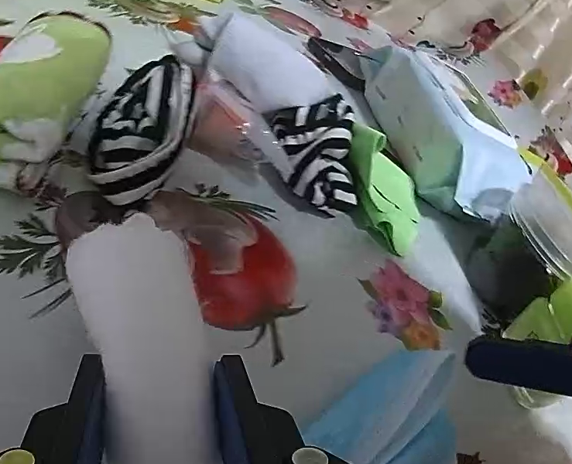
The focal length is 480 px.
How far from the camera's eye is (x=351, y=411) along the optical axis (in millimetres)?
144

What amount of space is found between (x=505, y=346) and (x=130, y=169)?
158 millimetres

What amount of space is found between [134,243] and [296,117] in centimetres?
14.8

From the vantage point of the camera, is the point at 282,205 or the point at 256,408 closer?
the point at 256,408

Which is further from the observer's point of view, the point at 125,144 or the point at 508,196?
the point at 508,196

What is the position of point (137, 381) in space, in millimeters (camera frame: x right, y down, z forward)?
(-33, 34, 100)

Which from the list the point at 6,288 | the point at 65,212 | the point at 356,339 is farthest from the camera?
the point at 356,339

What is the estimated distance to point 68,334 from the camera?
13.6cm

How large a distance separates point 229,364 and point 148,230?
1.67 inches

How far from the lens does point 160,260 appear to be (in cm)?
12.2

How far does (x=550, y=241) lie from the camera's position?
0.237 m

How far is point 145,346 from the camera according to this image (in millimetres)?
105

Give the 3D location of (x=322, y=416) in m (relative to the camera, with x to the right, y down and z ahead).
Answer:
(0.016, 0.065, 0.162)

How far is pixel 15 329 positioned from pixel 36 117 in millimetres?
76

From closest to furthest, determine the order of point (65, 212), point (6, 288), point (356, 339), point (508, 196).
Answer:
point (6, 288), point (65, 212), point (356, 339), point (508, 196)

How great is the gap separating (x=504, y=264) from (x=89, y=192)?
0.226 metres

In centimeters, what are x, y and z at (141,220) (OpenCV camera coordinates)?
(-4.0, -0.3, 12.7)

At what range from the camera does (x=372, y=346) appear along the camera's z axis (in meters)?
0.199

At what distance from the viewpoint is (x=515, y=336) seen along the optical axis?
23.7cm

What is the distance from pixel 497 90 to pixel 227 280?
0.607m

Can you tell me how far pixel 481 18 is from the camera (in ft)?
2.109

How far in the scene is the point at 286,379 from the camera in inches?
6.54

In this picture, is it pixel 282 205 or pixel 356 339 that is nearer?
pixel 356 339
